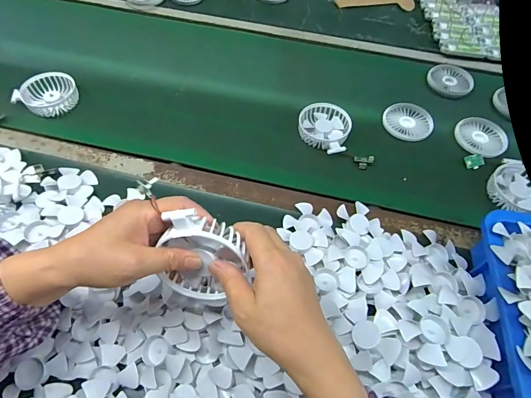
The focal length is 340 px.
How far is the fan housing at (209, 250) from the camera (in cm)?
32.0
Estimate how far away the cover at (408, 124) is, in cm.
62.9
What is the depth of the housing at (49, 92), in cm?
60.9
